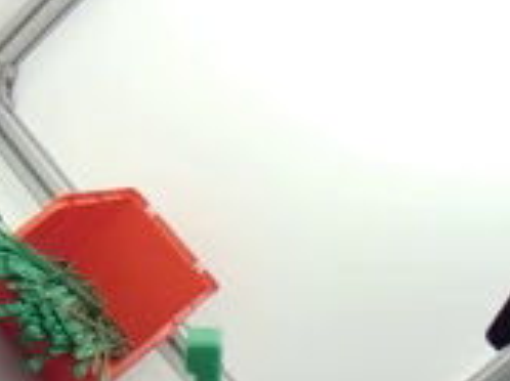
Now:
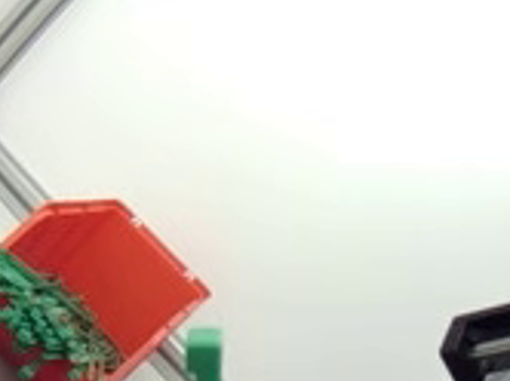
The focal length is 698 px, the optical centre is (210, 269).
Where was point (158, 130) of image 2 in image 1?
[178, 119]
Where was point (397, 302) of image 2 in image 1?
[402, 303]
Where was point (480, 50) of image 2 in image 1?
[504, 61]
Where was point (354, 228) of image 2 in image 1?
[366, 229]
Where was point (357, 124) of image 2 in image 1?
[377, 126]
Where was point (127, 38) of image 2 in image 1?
[153, 24]
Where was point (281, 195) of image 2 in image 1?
[296, 191]
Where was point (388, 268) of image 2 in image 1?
[397, 271]
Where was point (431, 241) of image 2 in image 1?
[441, 247]
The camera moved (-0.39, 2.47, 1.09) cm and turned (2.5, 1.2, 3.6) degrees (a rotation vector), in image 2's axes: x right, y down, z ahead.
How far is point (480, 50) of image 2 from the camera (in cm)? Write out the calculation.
Match in image 1: (504, 61)
Lens distortion: too large to triangulate
Estimated depth ~ 75.0 cm
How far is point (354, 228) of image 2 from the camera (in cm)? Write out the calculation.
Match in image 1: (366, 229)
Lens distortion: small
Without the rotation = (366, 229) rotated by (-2.5, -1.2, -3.6) degrees = (349, 250)
Disparity in y = 250 - 228 = 22 px
Pixels from centre = 250 - 269 = -19 px
Depth = (focal length * move down - pixels from centre * move ahead) / disparity = (698 * 2.47 - (-19) * 1.09) / 22 = (1724.06 - (-20.71)) / 22 = 1744.77 / 22 = 79.3 cm
